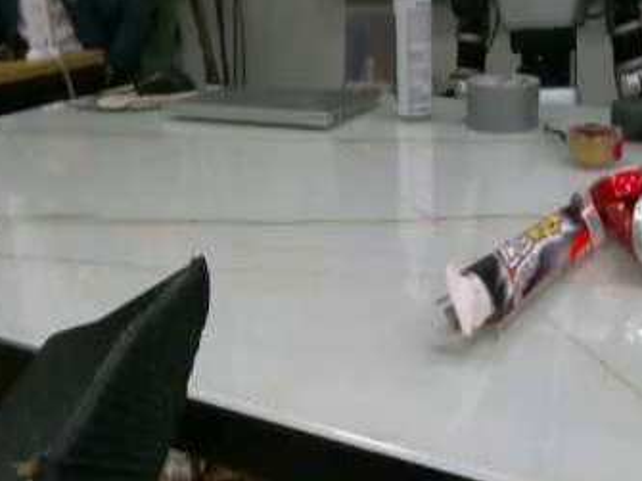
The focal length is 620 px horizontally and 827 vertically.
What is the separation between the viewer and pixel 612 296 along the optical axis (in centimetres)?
41.0

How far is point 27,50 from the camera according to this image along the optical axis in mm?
2113

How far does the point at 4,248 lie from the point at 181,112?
463mm

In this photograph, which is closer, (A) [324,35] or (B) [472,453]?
(B) [472,453]

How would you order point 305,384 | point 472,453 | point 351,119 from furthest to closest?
point 351,119, point 305,384, point 472,453

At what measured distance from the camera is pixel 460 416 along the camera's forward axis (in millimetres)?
320

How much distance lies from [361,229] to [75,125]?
2.193 feet

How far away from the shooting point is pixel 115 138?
37.31 inches

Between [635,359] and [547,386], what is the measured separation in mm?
60

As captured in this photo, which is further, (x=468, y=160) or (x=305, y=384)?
(x=468, y=160)

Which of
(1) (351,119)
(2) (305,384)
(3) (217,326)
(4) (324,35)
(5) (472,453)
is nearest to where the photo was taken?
(5) (472,453)

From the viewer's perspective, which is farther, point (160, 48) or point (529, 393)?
point (160, 48)

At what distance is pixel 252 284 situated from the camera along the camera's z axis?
48.5cm

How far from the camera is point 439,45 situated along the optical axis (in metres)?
2.685

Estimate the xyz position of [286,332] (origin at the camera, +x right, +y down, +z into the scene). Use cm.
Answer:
(-2.1, 4.6, 41.8)

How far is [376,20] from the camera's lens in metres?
2.230

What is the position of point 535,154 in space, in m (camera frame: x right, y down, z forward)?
(0.261, -0.079, 0.726)

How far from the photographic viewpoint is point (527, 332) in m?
0.383

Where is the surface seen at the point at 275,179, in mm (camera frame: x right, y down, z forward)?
(-48, -51, 713)

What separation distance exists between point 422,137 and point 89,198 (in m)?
0.408

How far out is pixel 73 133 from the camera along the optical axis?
100.3 cm

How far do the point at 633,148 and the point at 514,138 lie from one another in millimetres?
149

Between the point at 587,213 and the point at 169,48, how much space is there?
3.143 metres
